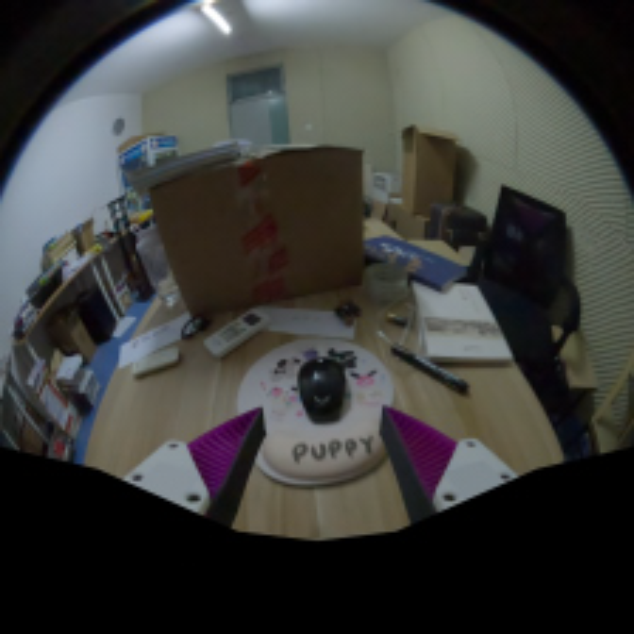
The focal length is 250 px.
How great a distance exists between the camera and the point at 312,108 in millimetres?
2699

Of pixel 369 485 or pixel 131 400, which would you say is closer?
pixel 369 485

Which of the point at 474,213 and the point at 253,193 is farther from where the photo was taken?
the point at 474,213

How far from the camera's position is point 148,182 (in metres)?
0.363

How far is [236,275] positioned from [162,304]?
0.301m

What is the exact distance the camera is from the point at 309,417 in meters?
0.317

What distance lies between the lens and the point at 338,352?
411mm

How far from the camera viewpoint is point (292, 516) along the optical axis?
210mm

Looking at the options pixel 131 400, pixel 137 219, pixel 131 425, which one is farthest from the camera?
pixel 137 219

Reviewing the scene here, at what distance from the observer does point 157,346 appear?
0.458 m

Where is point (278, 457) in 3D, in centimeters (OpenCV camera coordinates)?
(-4.6, 16.7, 25.9)

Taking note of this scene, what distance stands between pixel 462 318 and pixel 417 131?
1.888 meters

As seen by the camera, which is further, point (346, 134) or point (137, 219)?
point (346, 134)

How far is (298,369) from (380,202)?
2810 mm

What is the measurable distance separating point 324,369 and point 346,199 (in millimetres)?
330

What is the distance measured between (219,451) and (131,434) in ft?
1.149

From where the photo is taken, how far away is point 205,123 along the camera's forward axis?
254.1 centimetres

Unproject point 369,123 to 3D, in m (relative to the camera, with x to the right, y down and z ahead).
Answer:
(0.805, -2.998, 2.887)

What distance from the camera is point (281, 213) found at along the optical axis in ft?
1.439

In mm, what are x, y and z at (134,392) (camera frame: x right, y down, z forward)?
(-350, 144, 358)

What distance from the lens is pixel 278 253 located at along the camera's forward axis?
48.6cm

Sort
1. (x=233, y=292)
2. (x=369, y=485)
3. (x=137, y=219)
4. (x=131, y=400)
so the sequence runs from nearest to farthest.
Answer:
(x=369, y=485)
(x=131, y=400)
(x=233, y=292)
(x=137, y=219)

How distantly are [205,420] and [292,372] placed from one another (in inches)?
6.28
